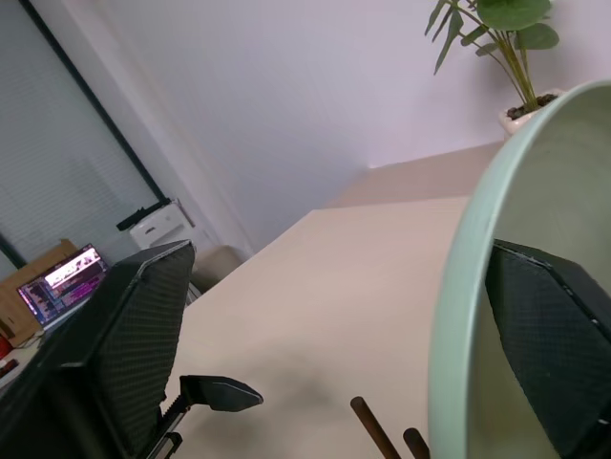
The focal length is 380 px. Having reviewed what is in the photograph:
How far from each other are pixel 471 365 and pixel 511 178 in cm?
4.3

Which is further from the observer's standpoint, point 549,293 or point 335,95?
point 335,95

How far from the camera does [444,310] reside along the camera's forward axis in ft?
0.276

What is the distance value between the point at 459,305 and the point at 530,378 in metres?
0.019

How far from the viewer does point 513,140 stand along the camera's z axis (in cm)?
9.3

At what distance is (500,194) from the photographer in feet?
0.278

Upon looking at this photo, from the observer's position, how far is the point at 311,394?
0.357 meters

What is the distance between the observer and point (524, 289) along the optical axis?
7.6 cm

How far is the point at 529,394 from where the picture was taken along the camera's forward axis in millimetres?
77

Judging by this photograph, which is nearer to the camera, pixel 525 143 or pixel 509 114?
pixel 525 143

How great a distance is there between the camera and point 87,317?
0.060m

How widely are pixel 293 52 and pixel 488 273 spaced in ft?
2.942

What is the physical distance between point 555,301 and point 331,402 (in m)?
0.302

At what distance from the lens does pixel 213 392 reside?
0.283 meters

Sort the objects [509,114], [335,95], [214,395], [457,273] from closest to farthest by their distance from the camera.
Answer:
[457,273]
[214,395]
[509,114]
[335,95]

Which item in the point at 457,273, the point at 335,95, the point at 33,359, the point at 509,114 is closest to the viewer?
the point at 33,359

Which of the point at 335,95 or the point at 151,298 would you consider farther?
the point at 335,95

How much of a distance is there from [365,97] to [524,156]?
78.1cm

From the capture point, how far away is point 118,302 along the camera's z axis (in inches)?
2.48

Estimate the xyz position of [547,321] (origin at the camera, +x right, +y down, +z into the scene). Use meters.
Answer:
(0.047, 0.017, 0.071)

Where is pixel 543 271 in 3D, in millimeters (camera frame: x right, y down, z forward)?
(46, 7, 71)

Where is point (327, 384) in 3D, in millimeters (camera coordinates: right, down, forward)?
(25, 145, 357)
